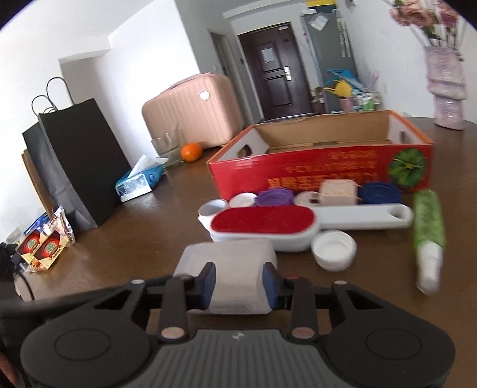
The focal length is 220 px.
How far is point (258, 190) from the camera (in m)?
0.324
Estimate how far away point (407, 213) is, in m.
0.183
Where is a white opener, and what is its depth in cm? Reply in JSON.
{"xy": [366, 216], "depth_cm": 20.2}
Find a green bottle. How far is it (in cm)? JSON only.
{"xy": [427, 227], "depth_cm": 15.2}
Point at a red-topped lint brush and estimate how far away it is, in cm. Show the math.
Position in the image: (262, 221)
Edge pixels: (208, 228), (320, 228)
Size in pixels = 320 - 208 = 112 px
Real size: about 12.5 cm
Distance from the camera = focal length * real size / size in pixels = 220 * 12.5 / 112 = 24.6 cm
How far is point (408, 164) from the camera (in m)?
0.215
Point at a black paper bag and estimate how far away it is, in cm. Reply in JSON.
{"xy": [77, 161], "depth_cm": 42.2}
